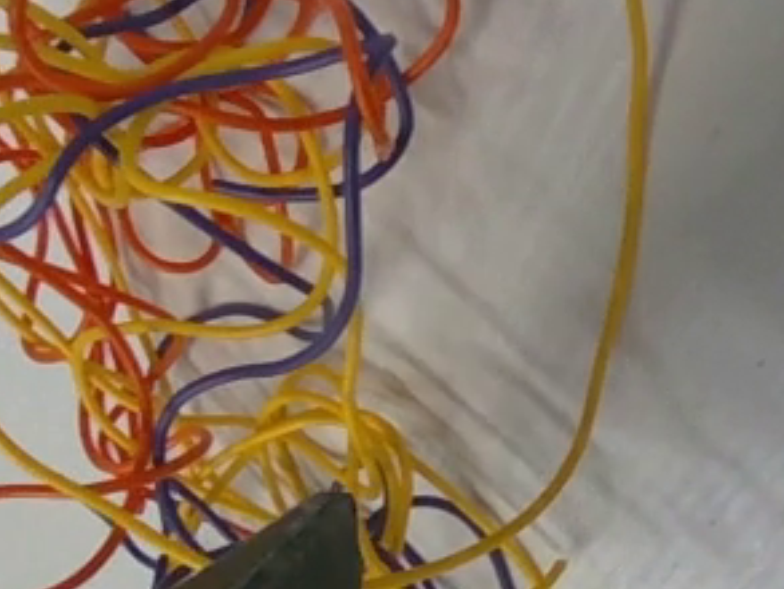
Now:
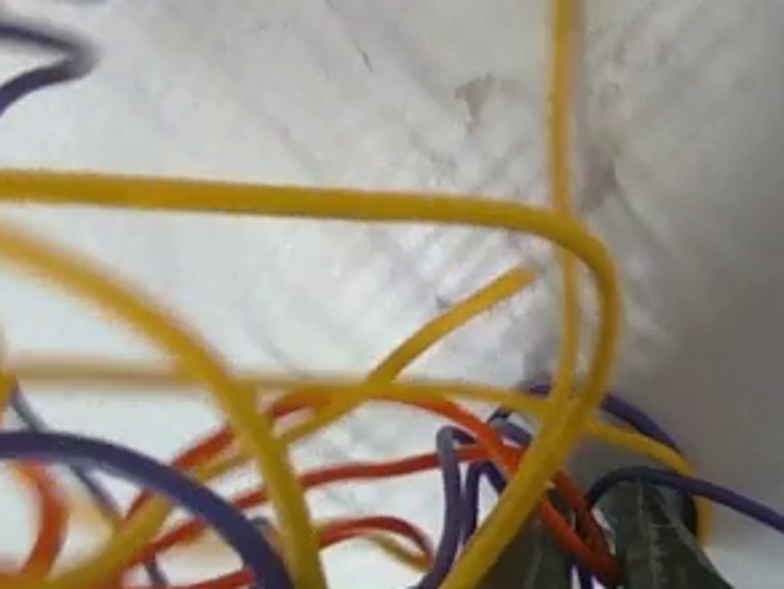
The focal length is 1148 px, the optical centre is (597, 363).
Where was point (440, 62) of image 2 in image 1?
out of view
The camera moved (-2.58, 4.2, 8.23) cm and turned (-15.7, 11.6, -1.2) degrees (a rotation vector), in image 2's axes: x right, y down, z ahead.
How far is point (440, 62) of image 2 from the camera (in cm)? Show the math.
In image 1: out of view, so can't triangulate
Depth by eye ≈ 12.3 cm
